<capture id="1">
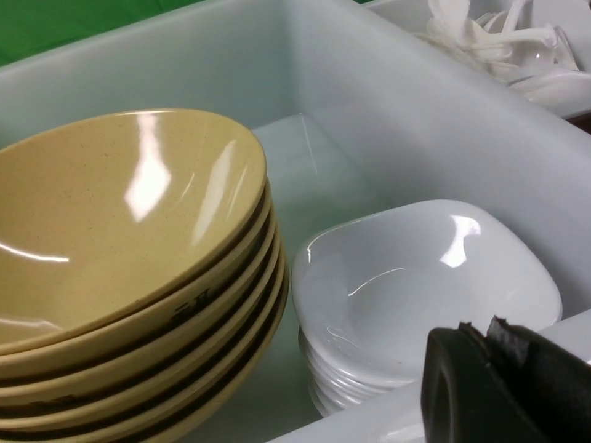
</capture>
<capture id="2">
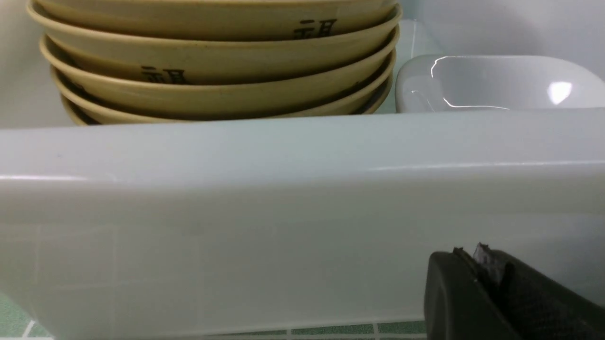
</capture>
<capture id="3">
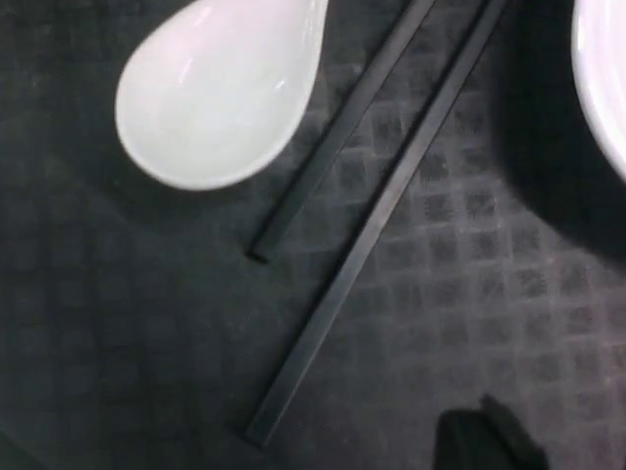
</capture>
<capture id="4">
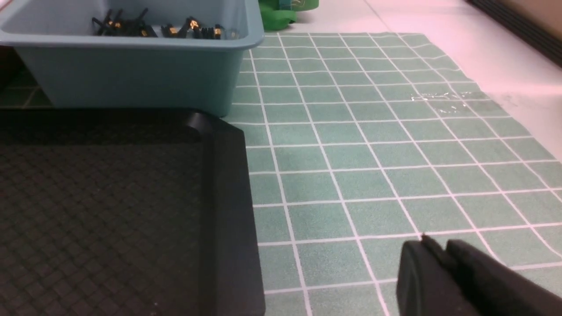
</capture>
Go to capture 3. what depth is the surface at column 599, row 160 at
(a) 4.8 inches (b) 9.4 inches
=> (b) 9.4 inches
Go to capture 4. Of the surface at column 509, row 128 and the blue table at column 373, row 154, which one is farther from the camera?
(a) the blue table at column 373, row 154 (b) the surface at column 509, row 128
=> (b) the surface at column 509, row 128
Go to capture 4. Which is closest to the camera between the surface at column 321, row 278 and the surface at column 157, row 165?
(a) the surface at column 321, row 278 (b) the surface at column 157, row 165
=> (a) the surface at column 321, row 278
